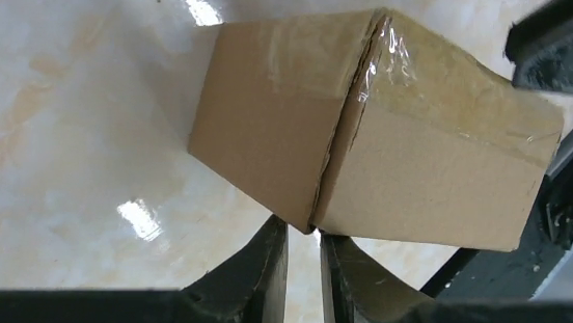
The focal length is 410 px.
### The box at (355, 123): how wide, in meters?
about 0.059 m

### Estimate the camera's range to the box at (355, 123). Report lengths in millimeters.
about 103 mm

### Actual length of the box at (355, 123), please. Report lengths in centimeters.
about 14.4 cm

